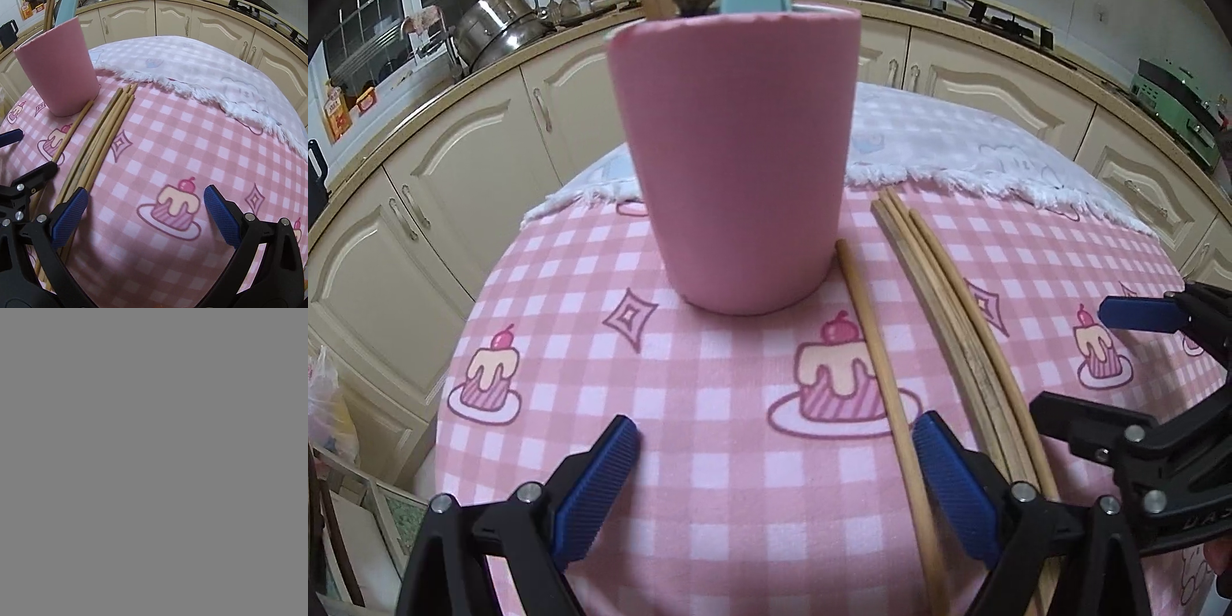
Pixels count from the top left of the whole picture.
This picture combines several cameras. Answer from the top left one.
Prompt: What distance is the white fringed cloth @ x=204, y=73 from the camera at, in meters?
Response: 0.182 meters

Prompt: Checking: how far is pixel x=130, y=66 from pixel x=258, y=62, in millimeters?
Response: 598 millimeters

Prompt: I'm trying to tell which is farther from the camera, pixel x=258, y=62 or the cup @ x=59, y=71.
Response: Pixel x=258, y=62

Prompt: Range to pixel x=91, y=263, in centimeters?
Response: 9.0 centimeters

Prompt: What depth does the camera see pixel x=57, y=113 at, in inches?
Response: 5.9 inches

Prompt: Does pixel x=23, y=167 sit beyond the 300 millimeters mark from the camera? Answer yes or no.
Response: No

